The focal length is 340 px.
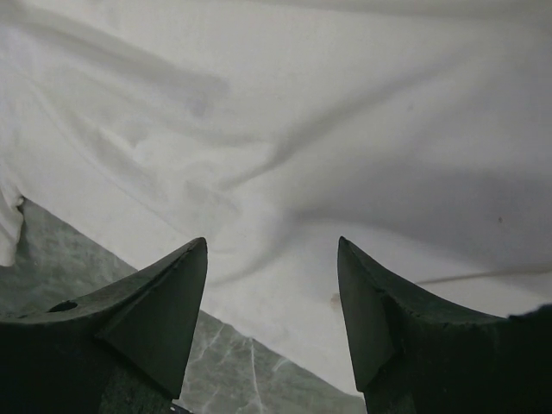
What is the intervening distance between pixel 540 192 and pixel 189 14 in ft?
0.568

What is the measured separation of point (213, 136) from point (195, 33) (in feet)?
0.165

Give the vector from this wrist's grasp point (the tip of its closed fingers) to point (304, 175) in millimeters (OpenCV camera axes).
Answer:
(16, -34, 23)

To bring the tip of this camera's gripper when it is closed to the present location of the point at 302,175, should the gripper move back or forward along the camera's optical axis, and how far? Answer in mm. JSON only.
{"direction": "forward", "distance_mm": 24}

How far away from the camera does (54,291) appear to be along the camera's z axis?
32.4 cm

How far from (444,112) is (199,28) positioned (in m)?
0.118

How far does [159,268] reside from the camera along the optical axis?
0.106 meters

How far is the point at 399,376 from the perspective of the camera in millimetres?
68

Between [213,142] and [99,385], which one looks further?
[213,142]

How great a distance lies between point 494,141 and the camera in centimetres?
13.5

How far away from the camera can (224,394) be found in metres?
0.283

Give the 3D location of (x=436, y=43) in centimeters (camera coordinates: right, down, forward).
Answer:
(5.9, -6.2, 12.9)

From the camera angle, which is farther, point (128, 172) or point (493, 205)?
point (128, 172)

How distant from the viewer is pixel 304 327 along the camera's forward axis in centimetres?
21.6

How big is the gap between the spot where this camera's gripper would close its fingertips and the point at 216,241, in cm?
7.4

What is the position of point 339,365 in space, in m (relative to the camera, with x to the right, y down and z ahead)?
(0.036, 0.103, 0.218)

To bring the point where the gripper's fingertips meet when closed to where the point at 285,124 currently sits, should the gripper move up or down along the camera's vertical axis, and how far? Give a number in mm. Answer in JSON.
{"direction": "up", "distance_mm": 58}

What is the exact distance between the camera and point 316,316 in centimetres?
20.8

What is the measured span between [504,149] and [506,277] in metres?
0.061

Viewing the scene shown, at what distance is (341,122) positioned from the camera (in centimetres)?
15.4

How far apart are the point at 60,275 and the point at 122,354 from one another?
292mm

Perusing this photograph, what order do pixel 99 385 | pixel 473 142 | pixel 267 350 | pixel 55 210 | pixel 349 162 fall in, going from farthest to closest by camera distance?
pixel 55 210 > pixel 267 350 > pixel 349 162 > pixel 473 142 > pixel 99 385

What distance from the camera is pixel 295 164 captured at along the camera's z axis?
0.563 feet

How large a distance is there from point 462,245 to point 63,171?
0.259m

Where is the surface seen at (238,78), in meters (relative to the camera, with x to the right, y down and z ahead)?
(-0.022, -0.062, 0.164)

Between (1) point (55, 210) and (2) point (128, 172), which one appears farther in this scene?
(1) point (55, 210)

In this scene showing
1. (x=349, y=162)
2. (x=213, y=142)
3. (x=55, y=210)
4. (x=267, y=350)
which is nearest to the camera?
(x=349, y=162)
